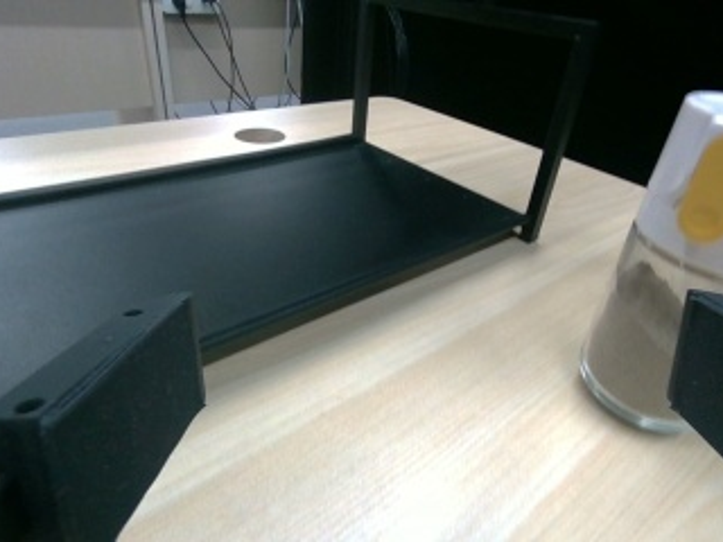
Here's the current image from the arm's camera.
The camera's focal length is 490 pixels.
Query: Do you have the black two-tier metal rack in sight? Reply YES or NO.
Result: YES
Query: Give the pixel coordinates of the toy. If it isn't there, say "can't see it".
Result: can't see it
